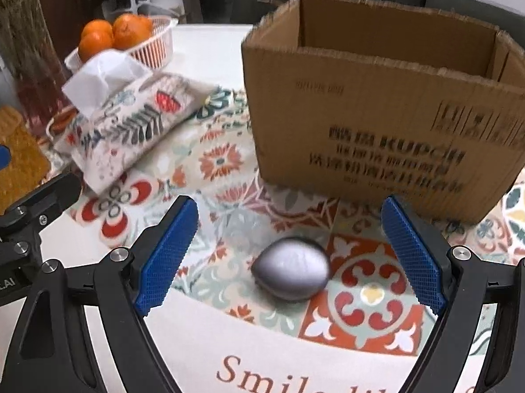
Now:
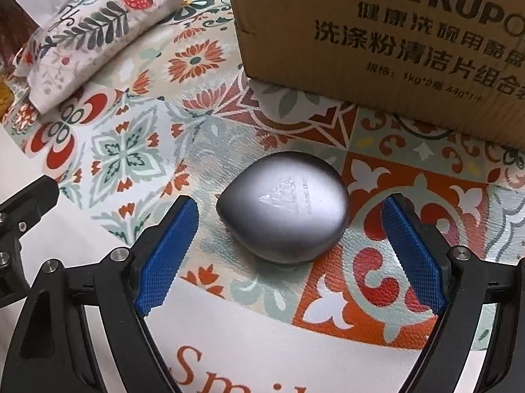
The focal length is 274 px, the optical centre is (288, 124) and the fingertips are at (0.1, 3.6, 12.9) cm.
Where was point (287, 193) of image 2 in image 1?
[292, 258]
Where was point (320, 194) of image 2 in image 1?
[312, 260]
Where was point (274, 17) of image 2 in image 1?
[282, 149]
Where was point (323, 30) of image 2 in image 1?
[314, 158]
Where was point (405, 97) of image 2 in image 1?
[371, 194]
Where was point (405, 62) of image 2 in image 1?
[367, 176]
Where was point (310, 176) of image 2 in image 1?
[306, 250]
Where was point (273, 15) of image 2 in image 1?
[282, 147]
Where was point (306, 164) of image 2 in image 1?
[304, 243]
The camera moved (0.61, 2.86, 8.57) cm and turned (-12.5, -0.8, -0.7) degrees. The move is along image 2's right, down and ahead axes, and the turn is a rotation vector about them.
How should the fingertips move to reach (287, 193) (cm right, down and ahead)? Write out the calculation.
In image 1: (292, 258)
Lens distortion: too large to triangulate
Depth by eye: about 11.2 cm
Right of the camera = (x - centre x) * depth / focal length = (287 - 288) * 11.2 / 274 = 0.0 cm
Down from the camera = (y - centre y) * depth / focal length = (193 - 124) * 11.2 / 274 = 2.8 cm
From the fingertips = (right, down, depth) - fingertips = (0.0, 2.8, 11.2) - (0.1, 3.6, 12.9) = (-0.1, -0.8, -1.7) cm
Is that point where the fingertips would close? maybe
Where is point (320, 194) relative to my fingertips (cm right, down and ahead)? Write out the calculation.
In image 1: (312, 260)
Lens distortion: too large to triangulate
Depth by eye: about 11.2 cm
Right of the camera = (x - centre x) * depth / focal length = (320 - 288) * 11.2 / 274 = 1.3 cm
Down from the camera = (y - centre y) * depth / focal length = (194 - 124) * 11.2 / 274 = 2.9 cm
From the fingertips = (right, down, depth) - fingertips = (1.3, 2.9, 11.2) - (0.1, 3.6, 12.9) = (1.2, -0.7, -1.7) cm
Is that point where the fingertips would close? maybe
